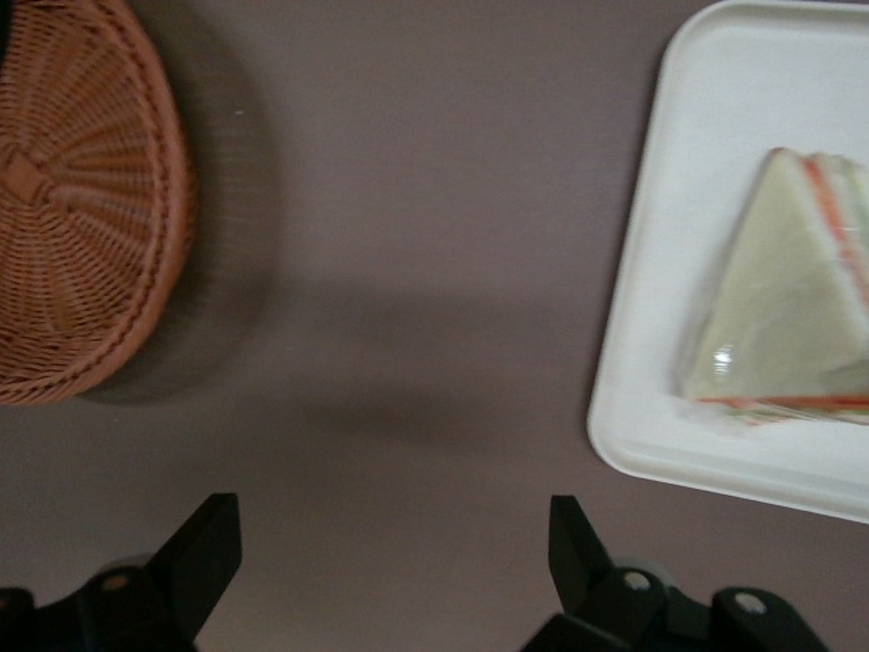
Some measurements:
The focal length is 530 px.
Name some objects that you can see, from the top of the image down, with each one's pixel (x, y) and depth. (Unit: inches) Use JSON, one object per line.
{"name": "white tray", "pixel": [742, 80], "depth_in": 11.0}
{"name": "brown wicker basket", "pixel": [97, 204], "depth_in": 13.7}
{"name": "wrapped sandwich", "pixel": [786, 330], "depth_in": 10.3}

